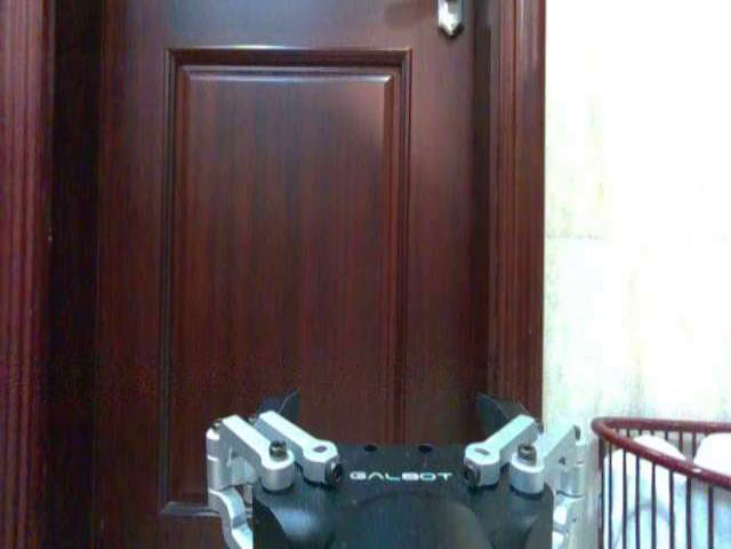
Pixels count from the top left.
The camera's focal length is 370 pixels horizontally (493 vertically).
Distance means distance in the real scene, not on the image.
- Calculate the distance from point (432, 122) to point (74, 28). Tell me briefly.
- Going straight from point (432, 122) to point (74, 28) covers 0.609 meters.
- Guess how far point (74, 28) is from the lens. Tell me briefly.
- Point (74, 28) appears at a camera distance of 0.611 meters.
- Measure the straight-line distance from point (193, 235) to point (152, 347). Tell me briefly.
- Going straight from point (193, 235) to point (152, 347) covers 0.168 meters.
- Camera-to-point (192, 237) range? Answer in a sentence.
- The estimated depth of point (192, 237) from the camera is 0.669 meters.
- how far away is point (121, 79) from point (192, 237)
Tell me briefly.
- The distance of point (192, 237) from point (121, 79) is about 0.251 meters.
- whats closer to the camera point (691, 479) or point (193, 235)
Answer in a sentence.
- Of point (691, 479) and point (193, 235), the lower depth value goes to point (691, 479).
- distance from camera to point (121, 79)? Tell me briefly.
- The distance from the camera to point (121, 79) is 0.671 meters.
